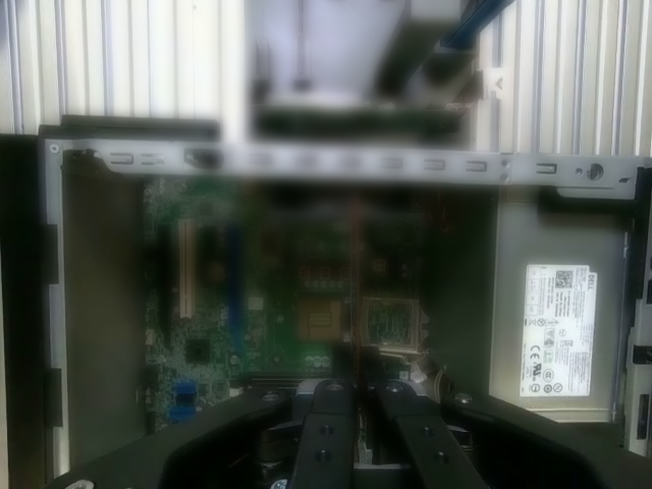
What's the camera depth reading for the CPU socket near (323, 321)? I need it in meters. 0.371 metres
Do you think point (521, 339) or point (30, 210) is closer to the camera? point (30, 210)
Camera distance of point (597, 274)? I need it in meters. 0.230 metres
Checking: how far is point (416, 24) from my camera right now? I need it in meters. 0.231 metres
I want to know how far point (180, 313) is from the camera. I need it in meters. 0.350 metres
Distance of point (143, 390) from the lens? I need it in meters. 0.361 metres
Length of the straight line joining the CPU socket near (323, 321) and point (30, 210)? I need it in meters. 0.240 metres
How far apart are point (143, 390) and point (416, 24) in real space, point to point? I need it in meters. 0.362 metres
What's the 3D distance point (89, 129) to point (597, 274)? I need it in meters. 0.297 metres
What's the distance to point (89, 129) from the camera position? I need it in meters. 0.217 metres
